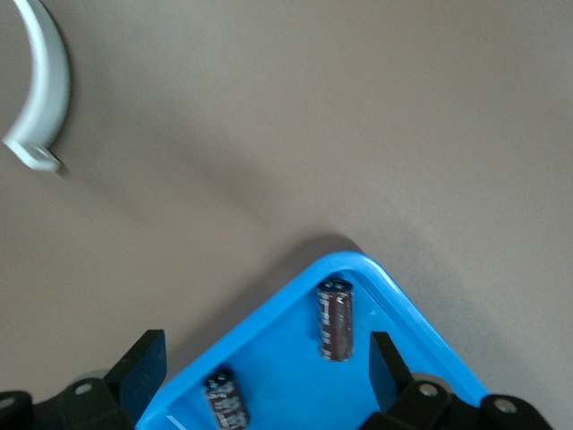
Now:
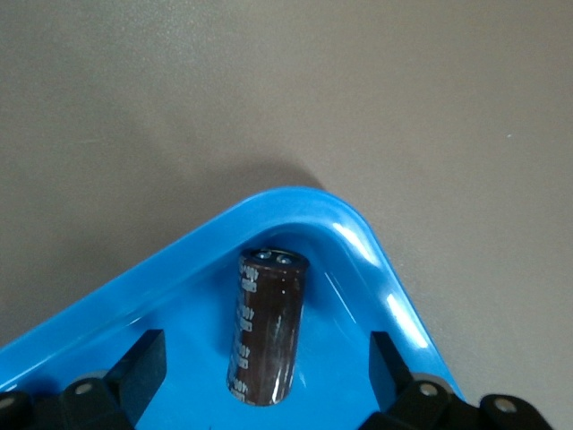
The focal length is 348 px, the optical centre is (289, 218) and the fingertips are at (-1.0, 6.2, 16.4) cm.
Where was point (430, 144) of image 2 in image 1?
[412, 211]
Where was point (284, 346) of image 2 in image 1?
[346, 330]
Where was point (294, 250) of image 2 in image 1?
[343, 279]
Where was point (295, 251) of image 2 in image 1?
[344, 279]
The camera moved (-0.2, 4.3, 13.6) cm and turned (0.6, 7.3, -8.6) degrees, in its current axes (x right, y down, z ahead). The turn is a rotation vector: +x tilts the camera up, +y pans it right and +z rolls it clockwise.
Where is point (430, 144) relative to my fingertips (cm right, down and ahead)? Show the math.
Same point in image 1: (412, 211)
Lens distortion: small
Without the rotation = (412, 211) rotated by (-0.6, -7.3, 8.6) degrees = (364, 229)
Shift in y = 229 − 144 = 85 px
Pixels from centre = 229 − 218 = 11 px
Depth = (focal length × move down − pixels from centre × move ahead) ÷ shift = (348 × 4.3 − 11 × 13.6) ÷ 85 = (1496.4 − 149.6) ÷ 85 = 1346.8 ÷ 85 = 15.8 cm
Right of the camera = (x − centre x) × depth ÷ focal length = (430 − 289) × 15.8 ÷ 348 = 6.4 cm
Down from the camera = (y − centre y) × depth ÷ focal length = (144 − 218) × 15.8 ÷ 348 = -3.4 cm
From the fingertips = (right, down, depth) − fingertips = (6.4, -3.4, 15.8) − (-1.0, 6.2, 16.4) = (7.4, -9.6, -0.6) cm
Between the fingers? no
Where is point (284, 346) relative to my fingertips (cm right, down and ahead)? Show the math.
Same point in image 1: (346, 330)
Lens distortion: small
Without the rotation = (346, 330) rotated by (-0.6, -7.3, 8.6) degrees = (284, 337)
Shift in y = 337 − 346 = -9 px, too small to triangulate
Estimated depth ≈ 13.7 cm
Right of the camera = (x − centre x) × depth ÷ focal length = (284 − 289) × 13.7 ÷ 348 = -0.2 cm
Down from the camera = (y − centre y) × depth ÷ focal length = (346 − 218) × 13.7 ÷ 348 = 5.0 cm
From the fingertips = (right, down, depth) − fingertips = (-0.2, 5.0, 13.7) − (-1.0, 6.2, 16.4) = (0.8, -1.2, -2.7) cm
Between the fingers? maybe
